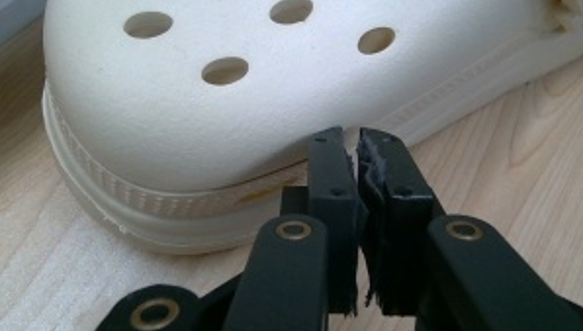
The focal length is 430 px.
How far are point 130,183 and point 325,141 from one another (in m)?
0.051

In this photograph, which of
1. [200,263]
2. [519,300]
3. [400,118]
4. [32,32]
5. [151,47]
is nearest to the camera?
[519,300]

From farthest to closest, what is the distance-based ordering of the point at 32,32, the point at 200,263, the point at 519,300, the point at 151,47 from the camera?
1. the point at 32,32
2. the point at 200,263
3. the point at 151,47
4. the point at 519,300

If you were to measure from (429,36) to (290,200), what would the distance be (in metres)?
0.065

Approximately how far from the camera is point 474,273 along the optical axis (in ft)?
0.199

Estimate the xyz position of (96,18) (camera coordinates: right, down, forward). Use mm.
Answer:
(-43, -33, 96)

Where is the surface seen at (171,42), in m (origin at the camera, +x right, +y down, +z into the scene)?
(-0.026, -0.027, 0.094)

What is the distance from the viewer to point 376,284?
3.27 inches

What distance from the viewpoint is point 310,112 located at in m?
0.094

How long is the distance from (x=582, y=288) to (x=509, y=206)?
0.040m

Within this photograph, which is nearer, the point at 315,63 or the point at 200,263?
the point at 315,63

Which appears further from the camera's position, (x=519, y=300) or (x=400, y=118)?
(x=400, y=118)

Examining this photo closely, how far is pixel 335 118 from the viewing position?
0.320 ft

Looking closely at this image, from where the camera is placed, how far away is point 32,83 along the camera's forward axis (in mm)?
150

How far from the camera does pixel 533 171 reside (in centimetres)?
17.3

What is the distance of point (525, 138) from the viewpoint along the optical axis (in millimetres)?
178

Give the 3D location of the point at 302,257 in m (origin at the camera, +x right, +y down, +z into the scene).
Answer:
(0.002, 0.014, 0.065)

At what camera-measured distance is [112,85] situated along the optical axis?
0.336ft

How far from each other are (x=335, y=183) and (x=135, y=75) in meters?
0.051

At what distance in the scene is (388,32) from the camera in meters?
0.099

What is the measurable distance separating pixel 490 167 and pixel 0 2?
190 millimetres

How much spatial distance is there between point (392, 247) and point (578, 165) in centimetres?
14.6

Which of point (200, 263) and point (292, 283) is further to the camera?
point (200, 263)
